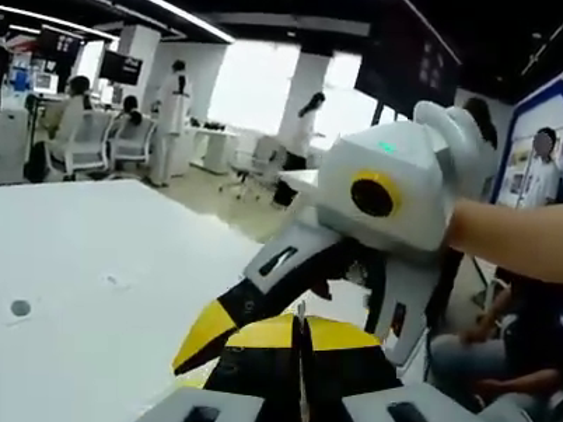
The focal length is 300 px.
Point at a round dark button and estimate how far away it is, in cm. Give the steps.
Position in the image: (371, 198)
Edge pixels: (354, 181), (388, 215)
Size in the image = √((388 − 354)² + (215 − 181)²) = 48 px
True size ≈ 2.3 cm
Distance = focal length × true size / size in the image = 300 × 2.3 / 48 = 14.4 cm
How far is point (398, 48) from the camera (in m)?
0.798
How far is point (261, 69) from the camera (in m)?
5.350
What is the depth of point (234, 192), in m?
4.262
